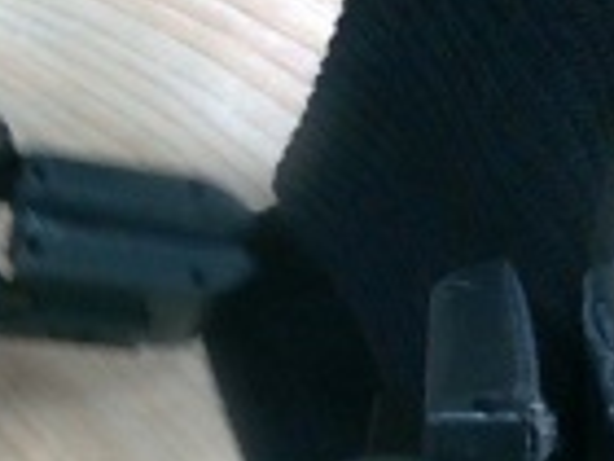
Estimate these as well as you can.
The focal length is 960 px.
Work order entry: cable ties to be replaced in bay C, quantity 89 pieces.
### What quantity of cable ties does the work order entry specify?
The work order entry specifies 89 pieces.

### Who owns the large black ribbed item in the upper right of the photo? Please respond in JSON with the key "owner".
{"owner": "cannot be determined from the photo"}

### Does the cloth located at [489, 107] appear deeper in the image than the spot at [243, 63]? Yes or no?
no

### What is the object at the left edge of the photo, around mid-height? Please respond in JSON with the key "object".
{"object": "a dark, blurry, ridged item, blue-grey in colour, that cannot be identified with certainty"}

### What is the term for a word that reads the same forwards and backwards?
Such a word is called a palindrome.

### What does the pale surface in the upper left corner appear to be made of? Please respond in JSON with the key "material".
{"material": "wood, or a wood-grain finish"}

